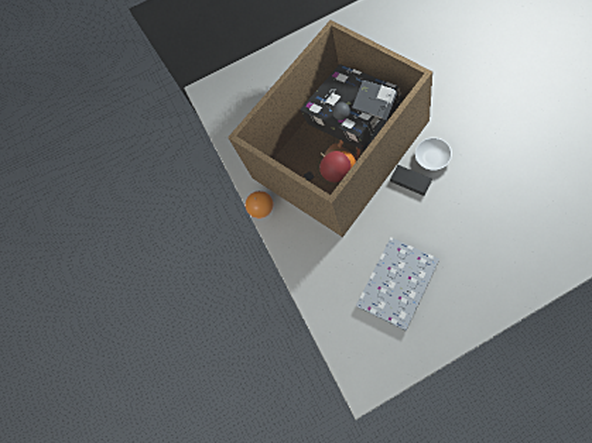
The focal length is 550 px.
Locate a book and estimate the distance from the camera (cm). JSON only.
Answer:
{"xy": [397, 284], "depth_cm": 129.0}

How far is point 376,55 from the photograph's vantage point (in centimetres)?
132.7

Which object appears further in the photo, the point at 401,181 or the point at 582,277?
the point at 401,181

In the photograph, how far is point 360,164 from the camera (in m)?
1.196

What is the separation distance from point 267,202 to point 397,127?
373 millimetres

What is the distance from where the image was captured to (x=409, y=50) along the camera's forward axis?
154.3 cm

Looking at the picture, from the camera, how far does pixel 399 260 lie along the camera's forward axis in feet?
4.298

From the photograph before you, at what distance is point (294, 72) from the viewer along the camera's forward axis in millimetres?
1333

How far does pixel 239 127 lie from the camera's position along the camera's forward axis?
4.223ft

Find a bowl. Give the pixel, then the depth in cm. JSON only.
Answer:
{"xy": [433, 153], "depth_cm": 140.9}

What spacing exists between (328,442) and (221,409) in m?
0.423

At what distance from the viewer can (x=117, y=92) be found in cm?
278.7

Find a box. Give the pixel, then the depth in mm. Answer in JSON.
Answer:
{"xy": [410, 179], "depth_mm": 1376}

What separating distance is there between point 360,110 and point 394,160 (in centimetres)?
17.0

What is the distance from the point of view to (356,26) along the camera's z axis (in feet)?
5.272

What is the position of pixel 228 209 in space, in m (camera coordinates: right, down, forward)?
(-0.292, -0.055, 2.441)

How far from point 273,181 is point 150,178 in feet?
4.464

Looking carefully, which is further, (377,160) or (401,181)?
(401,181)

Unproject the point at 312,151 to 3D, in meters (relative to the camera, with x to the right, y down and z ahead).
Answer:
(0.046, -0.189, 1.477)
